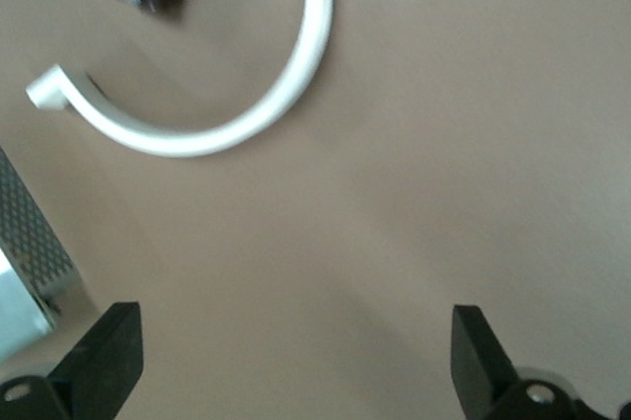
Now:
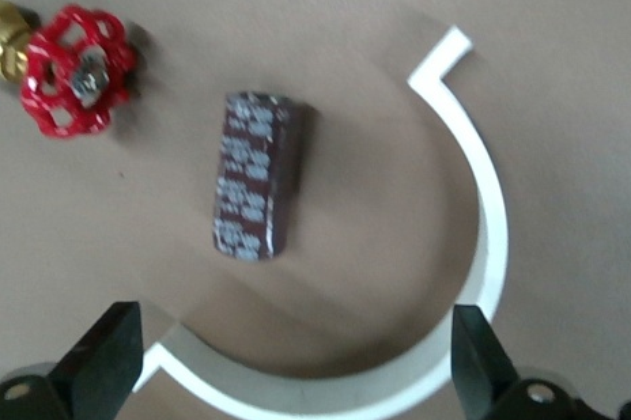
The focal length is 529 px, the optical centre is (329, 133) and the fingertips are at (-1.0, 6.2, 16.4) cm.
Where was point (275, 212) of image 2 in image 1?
out of view
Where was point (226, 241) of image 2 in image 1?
out of view
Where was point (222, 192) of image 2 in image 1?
out of view
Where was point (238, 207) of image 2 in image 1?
out of view
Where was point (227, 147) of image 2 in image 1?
out of view
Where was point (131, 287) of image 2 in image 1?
[51, 39]
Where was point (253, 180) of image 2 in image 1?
out of view
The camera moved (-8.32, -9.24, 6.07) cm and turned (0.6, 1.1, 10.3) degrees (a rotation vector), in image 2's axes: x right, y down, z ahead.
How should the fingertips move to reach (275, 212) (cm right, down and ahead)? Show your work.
Same point in image 1: out of view, so can't triangulate
Depth ≈ 20.1 cm
Right of the camera = (x - centre x) * depth / focal length = (275 - 329) * 20.1 / 529 = -2.1 cm
Down from the camera = (y - centre y) * depth / focal length = (212 - 133) * 20.1 / 529 = 3.0 cm
From the fingertips = (right, down, depth) - fingertips = (-2.1, 3.0, 20.1) - (-1.0, 6.2, 16.4) = (-1.1, -3.2, 3.7) cm
Between the fingers? no
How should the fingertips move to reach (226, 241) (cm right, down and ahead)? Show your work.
Same point in image 1: out of view, so can't triangulate
Depth ≈ 20.3 cm
Right of the camera = (x - centre x) * depth / focal length = (226 - 329) * 20.3 / 529 = -4.0 cm
Down from the camera = (y - centre y) * depth / focal length = (241 - 133) * 20.3 / 529 = 4.1 cm
From the fingertips = (right, down, depth) - fingertips = (-4.0, 4.1, 20.3) - (-1.0, 6.2, 16.4) = (-3.0, -2.1, 3.9) cm
Between the fingers? no
